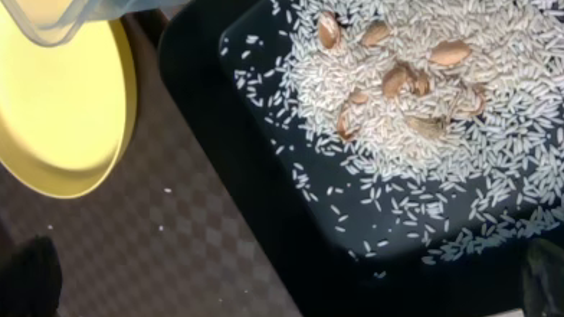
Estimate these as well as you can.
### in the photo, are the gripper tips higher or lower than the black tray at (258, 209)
Lower.

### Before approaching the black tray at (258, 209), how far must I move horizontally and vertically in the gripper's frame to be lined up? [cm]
1.4 cm to the left / 8.4 cm down.

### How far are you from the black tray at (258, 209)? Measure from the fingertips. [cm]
Around 15.9 cm.

